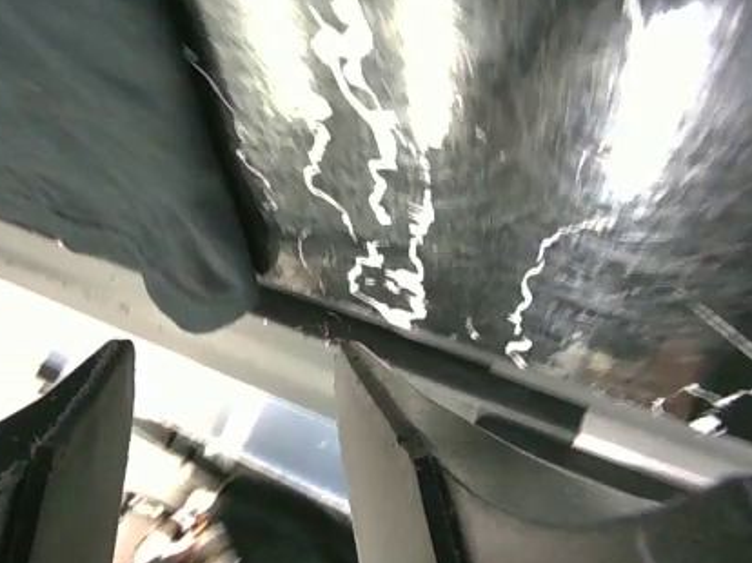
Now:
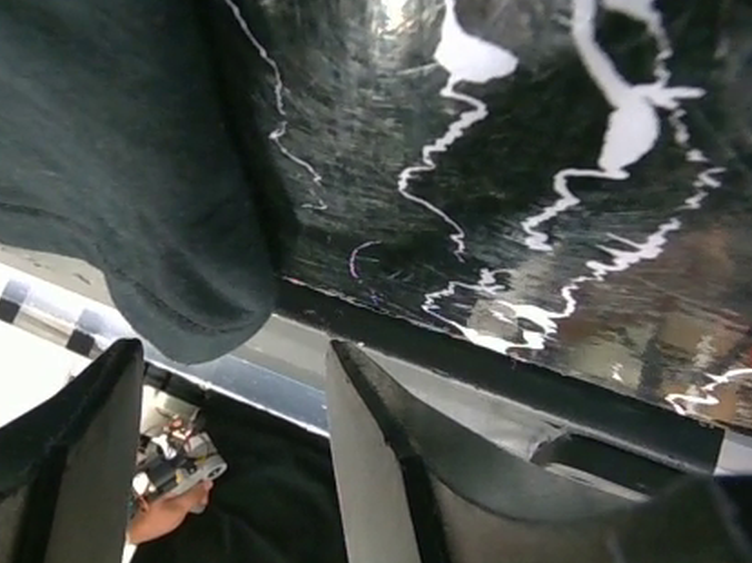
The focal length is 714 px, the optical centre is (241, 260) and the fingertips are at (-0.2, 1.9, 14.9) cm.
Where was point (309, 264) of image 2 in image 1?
[278, 259]
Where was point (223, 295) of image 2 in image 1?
[217, 271]
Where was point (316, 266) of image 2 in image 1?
[282, 259]
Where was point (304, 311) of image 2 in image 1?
[282, 311]
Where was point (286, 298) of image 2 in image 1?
[269, 300]
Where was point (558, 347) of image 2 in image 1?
[432, 310]
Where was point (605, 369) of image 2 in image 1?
[461, 327]
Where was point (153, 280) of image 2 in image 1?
[174, 266]
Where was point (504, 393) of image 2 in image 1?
[428, 376]
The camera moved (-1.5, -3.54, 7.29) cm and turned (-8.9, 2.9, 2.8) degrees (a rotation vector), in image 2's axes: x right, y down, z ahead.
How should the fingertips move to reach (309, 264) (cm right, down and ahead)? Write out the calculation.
Match in image 1: (278, 259)
Lens distortion: small
With the camera's turn undone = (278, 259) rotated by (8.9, -2.9, -2.8) degrees = (239, 146)
Shift in y = 146 - 264 = -118 px
Pixels from centre = 146 - 260 = -114 px
Depth = (focal length * move down - pixels from centre * move ahead) / shift = (714 * (-3.54) - (-114) * 7.29) / (-118) = (-2527.56 - (-831.06)) / (-118) = -1696.5 / (-118) = 14.4 cm
Right of the camera = (x - centre x) * depth / focal length = (309 - 241) * 14.4 / 714 = 1.4 cm
Down from the camera = (y - centre y) * depth / focal length = (264 - 260) * 14.4 / 714 = 0.1 cm
Offset = (right, down, depth) - fingertips = (1.4, 0.1, 14.4) - (-0.2, 1.9, 14.9) = (1.6, -1.8, -0.5) cm
Between the fingers? maybe
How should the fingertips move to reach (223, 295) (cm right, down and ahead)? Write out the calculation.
Match in image 1: (217, 271)
Lens distortion: small
With the camera's turn undone = (217, 271) rotated by (8.9, -2.9, -2.8) degrees = (178, 161)
Shift in y = 161 - 295 = -134 px
Pixels from centre = 161 - 260 = -99 px
Depth = (focal length * move down - pixels from centre * move ahead) / shift = (714 * (-3.54) - (-99) * 7.29) / (-134) = (-2527.56 - (-721.71)) / (-134) = -1805.85 / (-134) = 13.5 cm
Right of the camera = (x - centre x) * depth / focal length = (223 - 241) * 13.5 / 714 = -0.3 cm
Down from the camera = (y - centre y) * depth / focal length = (295 - 260) * 13.5 / 714 = 0.7 cm
Offset = (right, down, depth) - fingertips = (-0.3, 0.7, 13.5) - (-0.2, 1.9, 14.9) = (-0.1, -1.2, -1.4) cm
Between the fingers? no
